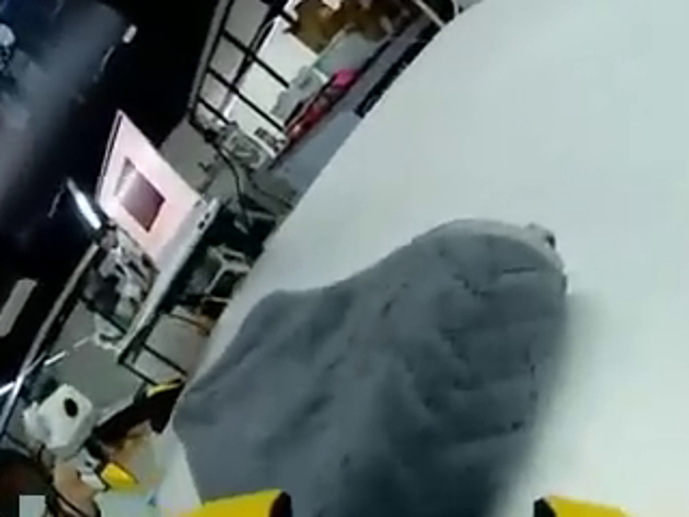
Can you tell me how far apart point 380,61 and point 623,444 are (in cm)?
253.8

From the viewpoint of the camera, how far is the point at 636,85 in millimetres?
217

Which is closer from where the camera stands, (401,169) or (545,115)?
(545,115)

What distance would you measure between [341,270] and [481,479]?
30.4 centimetres

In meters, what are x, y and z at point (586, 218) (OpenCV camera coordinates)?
(0.110, -0.019, 0.186)

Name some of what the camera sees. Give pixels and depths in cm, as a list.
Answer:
- towel (390, 418): 13.2 cm

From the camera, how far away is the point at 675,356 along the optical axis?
11.0 centimetres

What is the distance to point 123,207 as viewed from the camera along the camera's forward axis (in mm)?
894

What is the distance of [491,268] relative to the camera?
0.139 m

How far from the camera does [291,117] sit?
296.3cm

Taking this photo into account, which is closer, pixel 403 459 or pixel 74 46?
pixel 403 459

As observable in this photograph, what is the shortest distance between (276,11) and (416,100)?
4307mm

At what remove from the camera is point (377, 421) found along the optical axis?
0.134 metres

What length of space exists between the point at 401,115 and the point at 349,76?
1.926m

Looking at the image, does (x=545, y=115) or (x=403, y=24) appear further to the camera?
(x=403, y=24)

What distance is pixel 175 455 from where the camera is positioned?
511 millimetres

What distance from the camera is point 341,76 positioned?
242.1cm

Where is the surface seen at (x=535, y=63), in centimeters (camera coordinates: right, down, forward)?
(17.2, -18.7, 37.3)
